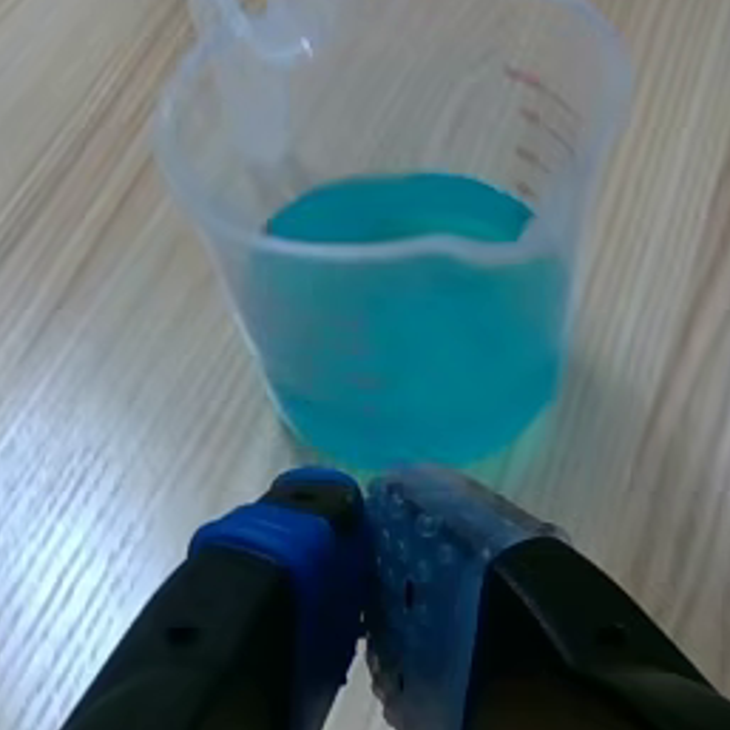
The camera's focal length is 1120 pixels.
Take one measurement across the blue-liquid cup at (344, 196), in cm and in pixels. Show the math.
Real span ≈ 8.7 cm
Endpoints: (158, 151), (575, 252)
Span in the image = √((575 − 158)² + (252 − 151)²) = 429 px
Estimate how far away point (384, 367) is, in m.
0.234
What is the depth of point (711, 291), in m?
0.298
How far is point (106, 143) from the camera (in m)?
0.351
